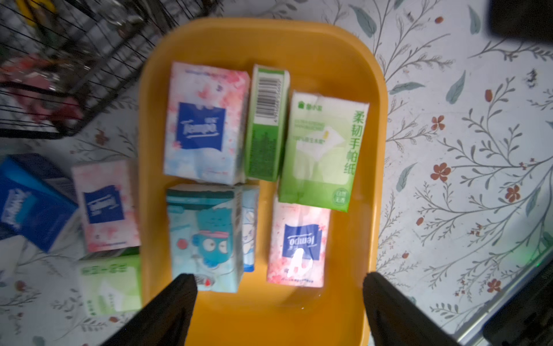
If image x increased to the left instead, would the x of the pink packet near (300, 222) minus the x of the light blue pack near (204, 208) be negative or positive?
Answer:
Negative
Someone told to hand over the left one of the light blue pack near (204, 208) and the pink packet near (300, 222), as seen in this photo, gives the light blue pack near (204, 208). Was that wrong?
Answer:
No
